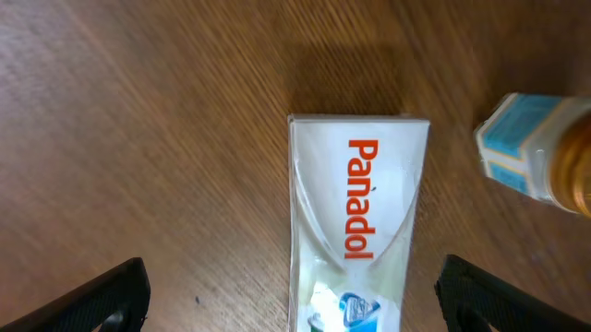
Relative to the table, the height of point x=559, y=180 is 0.045 meters.
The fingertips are 0.051 meters off the table.
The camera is 0.133 meters above the table.
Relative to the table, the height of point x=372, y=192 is 0.031 meters.
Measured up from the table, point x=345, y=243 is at 0.032 meters.
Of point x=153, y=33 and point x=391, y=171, point x=391, y=171 is higher.
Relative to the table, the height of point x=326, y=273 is 0.032 meters.
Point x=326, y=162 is 0.030 meters above the table.
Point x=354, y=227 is 0.032 meters above the table.
